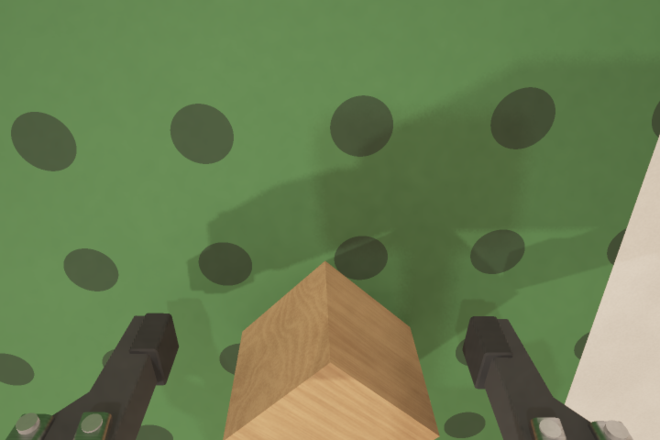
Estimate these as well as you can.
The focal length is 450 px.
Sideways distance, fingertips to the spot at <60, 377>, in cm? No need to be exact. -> Left by 10cm
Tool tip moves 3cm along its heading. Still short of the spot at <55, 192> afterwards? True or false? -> False
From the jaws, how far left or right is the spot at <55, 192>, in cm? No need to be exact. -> Left by 8cm
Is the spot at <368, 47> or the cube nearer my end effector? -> The cube
